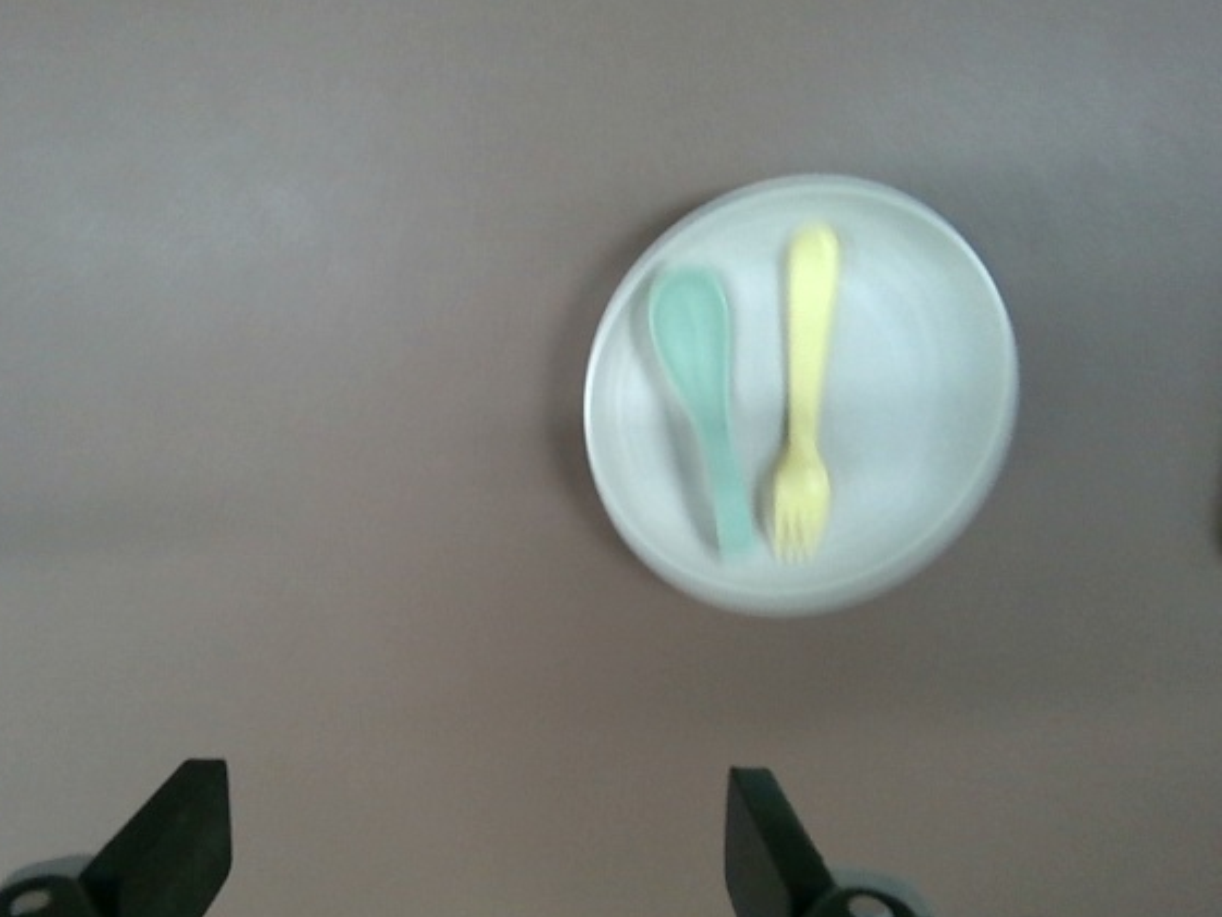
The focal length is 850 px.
To tow the fork located at (798, 519) further from the centre of the photo, which side of it should the rope be tied to, right or left?
A) right
B) left
A)
Would cropping away the right half of the photo leave the part of the plate located at (924, 364) in it?
A) yes
B) no
B)
Suppose the left side of the image were blacked out. Would the part of the plate located at (924, 364) be hidden?
A) yes
B) no
B)
To move the fork located at (798, 519) closer to the middle of the picture, which way would it have to go, right or left?
A) left
B) right
A)
Compared with the fork located at (798, 519), does the muted teal spoon located at (691, 323) have more room between it and the photo's bottom edge?
A) no
B) yes
B)
